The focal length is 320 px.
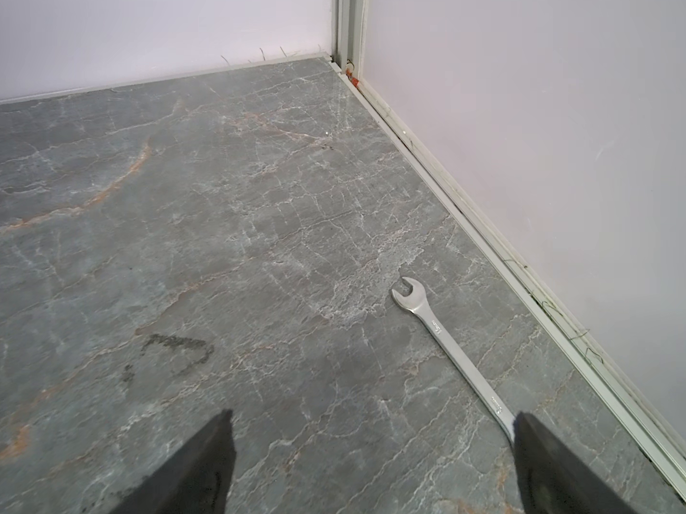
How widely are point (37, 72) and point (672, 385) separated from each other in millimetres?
602

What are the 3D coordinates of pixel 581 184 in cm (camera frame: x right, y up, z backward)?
(17.0, 4.8, -21.5)

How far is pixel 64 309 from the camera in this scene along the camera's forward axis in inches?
8.78

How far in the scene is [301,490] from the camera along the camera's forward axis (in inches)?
6.78

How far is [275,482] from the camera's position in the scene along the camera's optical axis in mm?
174

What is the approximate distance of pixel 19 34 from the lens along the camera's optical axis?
13.05 inches

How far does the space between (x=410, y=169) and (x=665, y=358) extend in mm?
235

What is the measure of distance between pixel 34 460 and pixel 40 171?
8.46 inches

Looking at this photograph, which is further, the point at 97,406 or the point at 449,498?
the point at 97,406

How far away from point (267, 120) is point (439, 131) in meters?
0.18

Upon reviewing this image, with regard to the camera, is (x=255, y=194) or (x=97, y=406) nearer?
(x=97, y=406)

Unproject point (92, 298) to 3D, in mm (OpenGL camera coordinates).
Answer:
(-162, -25, -227)

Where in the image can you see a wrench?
(451,350)

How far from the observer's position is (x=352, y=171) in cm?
30.8

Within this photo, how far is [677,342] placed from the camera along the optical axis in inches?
7.30

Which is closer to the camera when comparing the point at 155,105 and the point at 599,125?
the point at 599,125

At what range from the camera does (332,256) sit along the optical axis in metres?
0.25

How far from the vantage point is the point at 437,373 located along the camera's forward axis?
20.7 centimetres
